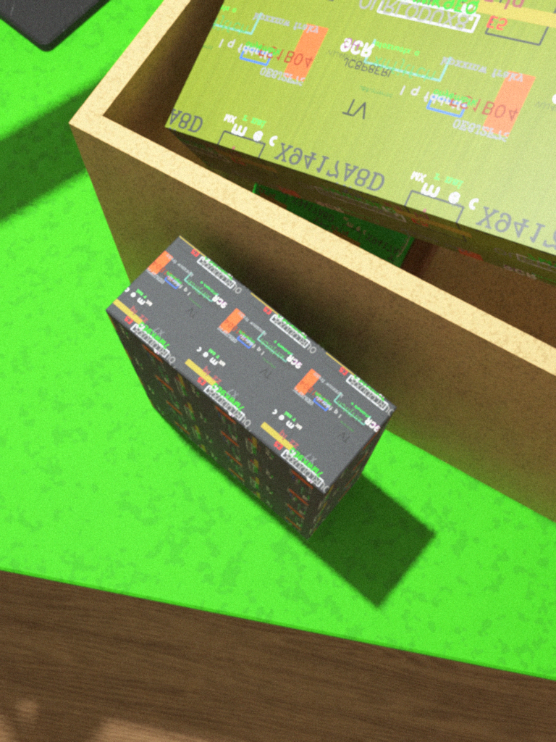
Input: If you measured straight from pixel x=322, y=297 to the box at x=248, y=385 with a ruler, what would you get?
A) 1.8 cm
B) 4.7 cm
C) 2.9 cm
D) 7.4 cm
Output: D) 7.4 cm
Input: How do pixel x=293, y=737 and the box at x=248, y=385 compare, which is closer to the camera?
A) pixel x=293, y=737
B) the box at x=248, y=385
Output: B) the box at x=248, y=385
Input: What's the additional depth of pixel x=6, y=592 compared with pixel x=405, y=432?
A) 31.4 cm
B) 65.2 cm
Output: B) 65.2 cm
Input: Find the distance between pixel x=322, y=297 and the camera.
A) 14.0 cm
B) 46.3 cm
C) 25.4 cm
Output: B) 46.3 cm
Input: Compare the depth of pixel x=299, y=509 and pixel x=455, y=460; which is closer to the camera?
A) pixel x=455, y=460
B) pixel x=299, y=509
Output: B) pixel x=299, y=509
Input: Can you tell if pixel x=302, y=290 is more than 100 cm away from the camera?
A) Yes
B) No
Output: B) No
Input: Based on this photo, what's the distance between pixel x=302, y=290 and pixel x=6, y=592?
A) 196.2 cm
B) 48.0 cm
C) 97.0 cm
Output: C) 97.0 cm
